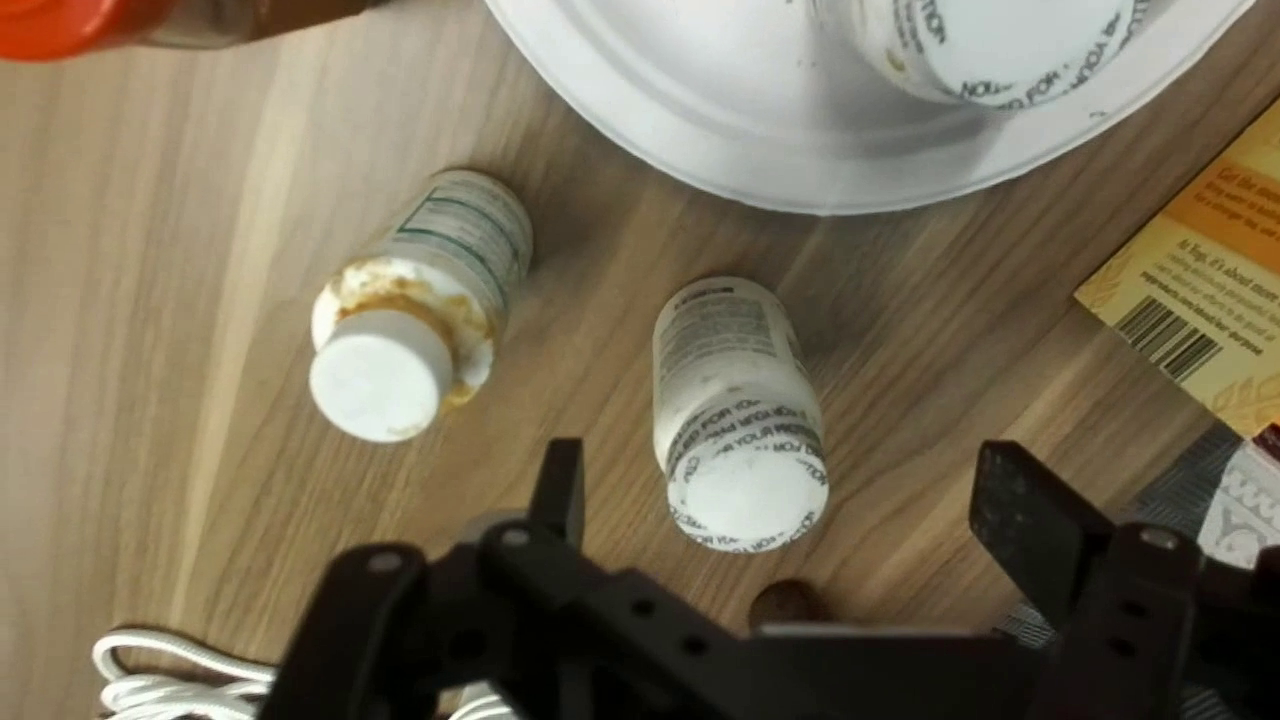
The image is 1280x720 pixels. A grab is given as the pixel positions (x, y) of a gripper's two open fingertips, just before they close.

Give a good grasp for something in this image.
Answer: [[617, 437], [854, 402]]

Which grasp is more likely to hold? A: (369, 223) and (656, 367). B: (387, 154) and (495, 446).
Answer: B

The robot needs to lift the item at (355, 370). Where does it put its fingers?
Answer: [[268, 232], [559, 381]]

